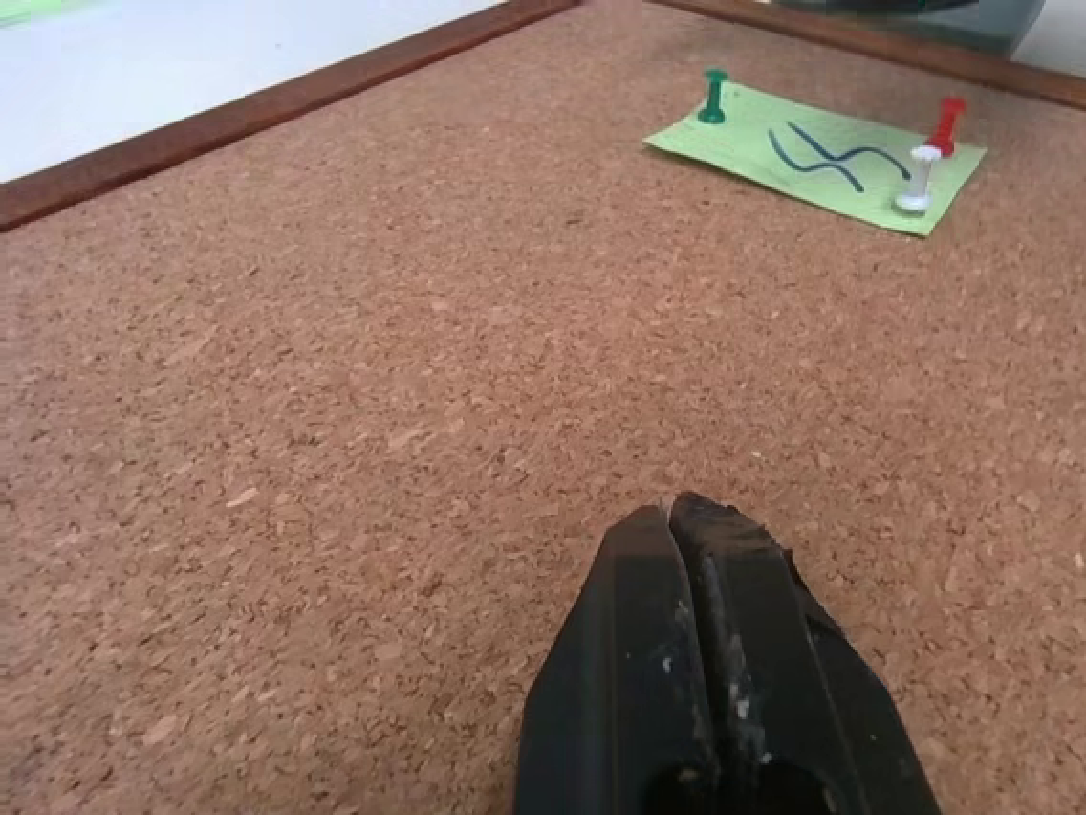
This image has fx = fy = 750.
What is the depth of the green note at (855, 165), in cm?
19.2
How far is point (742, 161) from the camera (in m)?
0.183
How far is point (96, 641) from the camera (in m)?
0.096
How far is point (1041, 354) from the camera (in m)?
0.135
